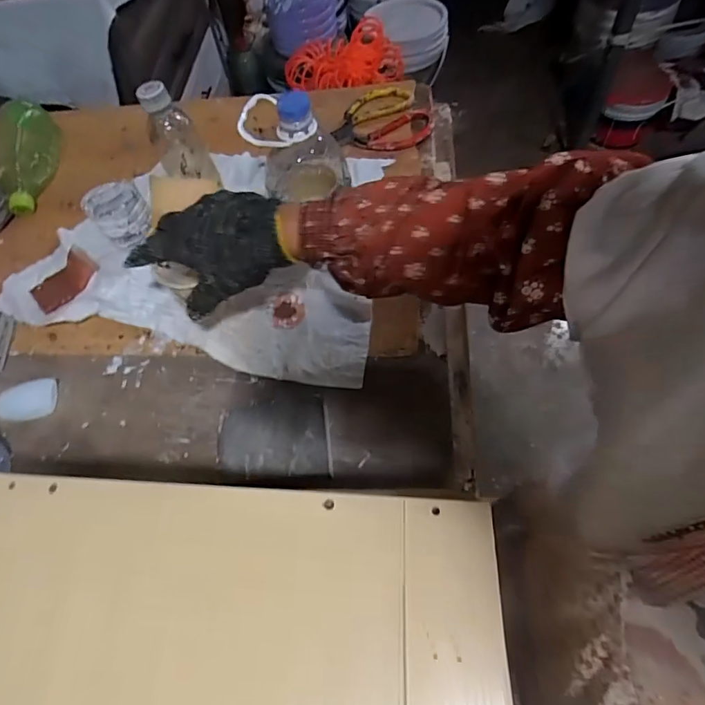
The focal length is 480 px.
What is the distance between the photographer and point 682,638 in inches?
8.64

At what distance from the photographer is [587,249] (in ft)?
0.905

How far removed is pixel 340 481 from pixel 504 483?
947 millimetres

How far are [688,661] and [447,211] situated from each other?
0.891 ft

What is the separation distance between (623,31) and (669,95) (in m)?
0.363

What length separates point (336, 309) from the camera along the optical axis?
1.680 feet

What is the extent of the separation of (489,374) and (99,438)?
3.650ft

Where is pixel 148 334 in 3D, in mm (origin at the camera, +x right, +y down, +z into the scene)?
(-225, -20, 513)

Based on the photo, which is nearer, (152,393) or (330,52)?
(152,393)

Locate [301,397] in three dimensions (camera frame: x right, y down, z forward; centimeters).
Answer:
(-5.0, 4.2, 46.8)

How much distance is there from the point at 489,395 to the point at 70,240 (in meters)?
1.029

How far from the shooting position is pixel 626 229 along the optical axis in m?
0.260

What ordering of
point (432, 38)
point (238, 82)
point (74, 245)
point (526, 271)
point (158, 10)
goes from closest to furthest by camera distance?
point (526, 271), point (74, 245), point (158, 10), point (432, 38), point (238, 82)

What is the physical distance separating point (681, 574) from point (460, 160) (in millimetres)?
1704

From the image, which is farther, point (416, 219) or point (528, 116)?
point (528, 116)

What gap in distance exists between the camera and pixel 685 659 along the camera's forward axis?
219 mm

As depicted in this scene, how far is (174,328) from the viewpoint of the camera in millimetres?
510

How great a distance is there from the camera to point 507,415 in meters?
1.286

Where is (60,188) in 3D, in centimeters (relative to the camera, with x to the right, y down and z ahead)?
(-41.4, -23.2, 63.2)

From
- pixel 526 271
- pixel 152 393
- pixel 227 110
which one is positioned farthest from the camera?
pixel 227 110

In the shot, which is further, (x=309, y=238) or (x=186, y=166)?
(x=186, y=166)

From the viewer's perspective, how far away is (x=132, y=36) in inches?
43.33

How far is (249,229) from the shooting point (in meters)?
0.372
